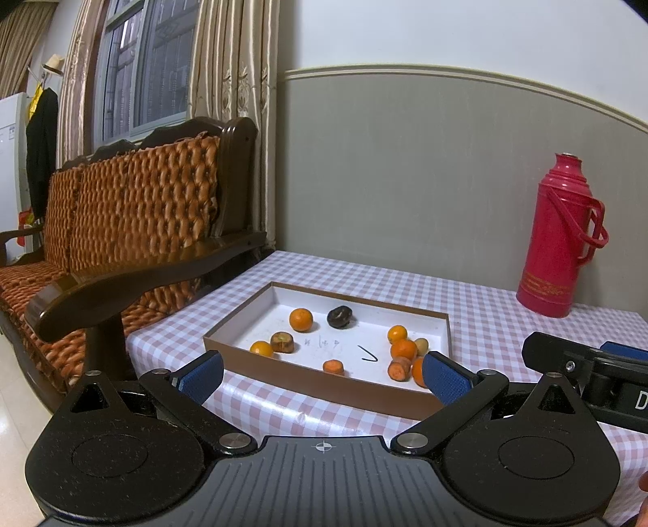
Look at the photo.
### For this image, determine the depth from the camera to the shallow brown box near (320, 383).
33.8 cm

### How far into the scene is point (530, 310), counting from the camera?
57.4 cm

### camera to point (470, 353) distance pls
43.9 cm

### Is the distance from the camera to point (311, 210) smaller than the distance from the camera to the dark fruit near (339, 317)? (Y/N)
N

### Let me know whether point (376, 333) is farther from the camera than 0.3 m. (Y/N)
Y

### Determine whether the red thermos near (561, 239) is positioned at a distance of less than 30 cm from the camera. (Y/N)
N

